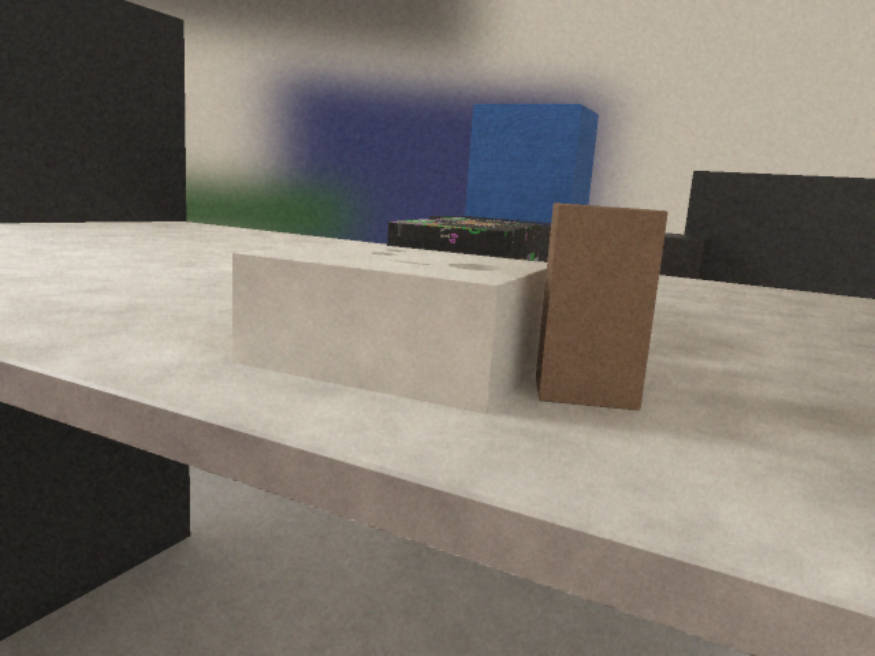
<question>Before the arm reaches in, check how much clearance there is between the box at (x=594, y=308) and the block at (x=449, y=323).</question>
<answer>Approximately 5 millimeters</answer>
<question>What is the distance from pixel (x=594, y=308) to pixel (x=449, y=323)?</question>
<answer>Approximately 85 millimeters</answer>
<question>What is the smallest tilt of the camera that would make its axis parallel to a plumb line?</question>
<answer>Approximately 78°</answer>
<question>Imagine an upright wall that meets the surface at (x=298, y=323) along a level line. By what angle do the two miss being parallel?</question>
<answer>Approximately 0°</answer>
